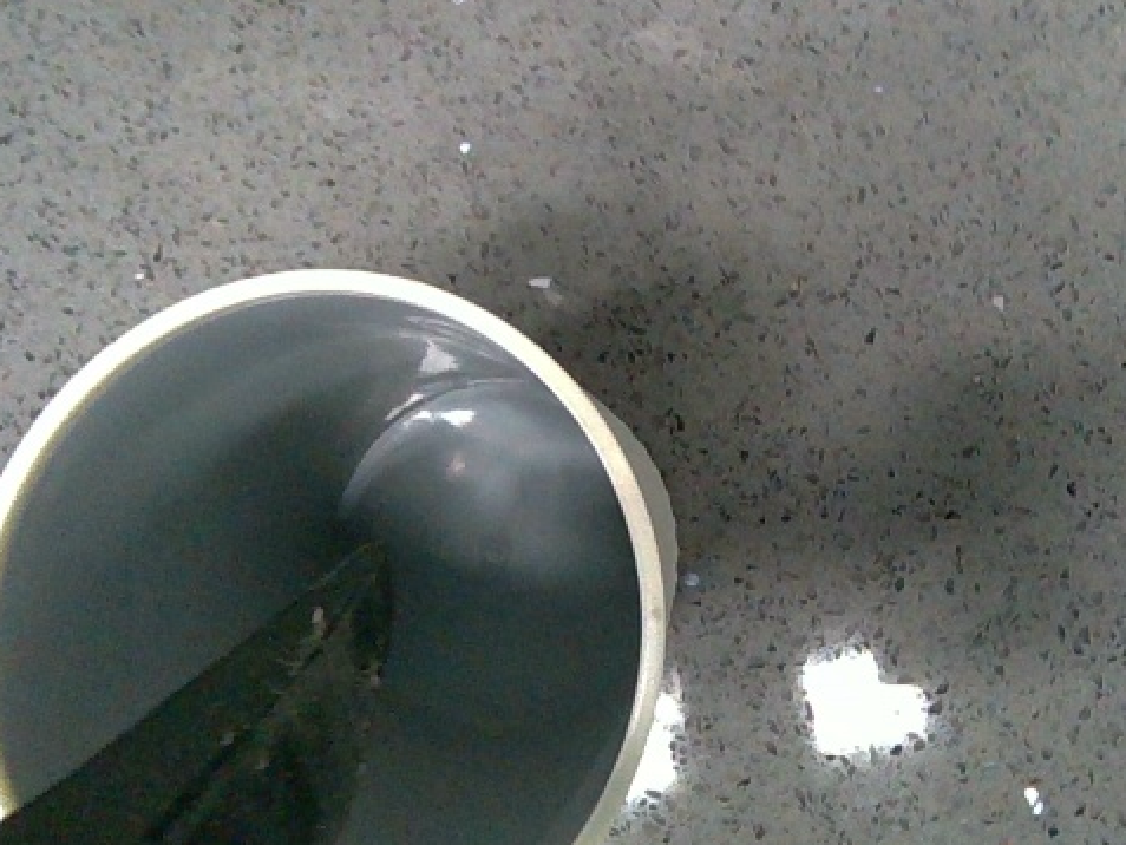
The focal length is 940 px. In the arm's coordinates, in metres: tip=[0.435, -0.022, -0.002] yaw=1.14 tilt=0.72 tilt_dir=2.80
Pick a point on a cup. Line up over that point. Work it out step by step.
Cup: at (204, 463)
Going straight down, the gripper lands at: (743, 554)
Gap right in the picture ≈ -0.079 m
Gap up in the picture ≈ 0.013 m
Picture right, in the arm's axes = (cos(yaw), sin(yaw)) = (cos(1.14), sin(1.14)) = (0.418, 0.909)
Picture up, in the arm's axes = (-sin(yaw), cos(yaw)) = (-0.909, 0.418)
Move = gap right × picture right + gap up × picture up = -0.079 × (0.418, 0.909) + 0.013 × (-0.909, 0.418) = (-0.045, -0.066) m
Goal = tip + move = (0.435, -0.022) + (-0.045, -0.066) = (0.390, -0.088) m
Length of the move = √((-0.045)² + (-0.066)²) = 0.080 m
Lined up already (within 0.02 m)? 0.080 ≥ 0.02, so no
